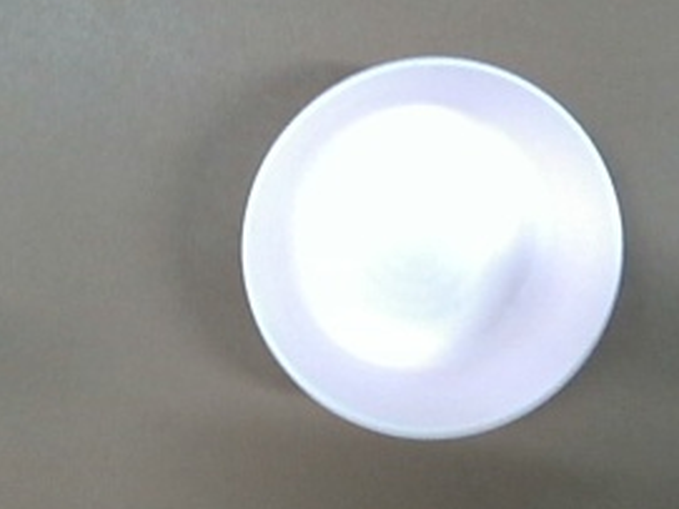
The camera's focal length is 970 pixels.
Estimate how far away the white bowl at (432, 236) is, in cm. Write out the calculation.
Physical size: about 12.5 cm
Opposite edges: (433, 58), (433, 437)
Size in the image = 437 - 58 = 379 px
Distance from the camera = focal length * physical size / size in the image = 970 * 12.5 / 379 = 32.0 cm
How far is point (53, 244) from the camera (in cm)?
34.5
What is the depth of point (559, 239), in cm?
33.1
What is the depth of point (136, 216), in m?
0.346
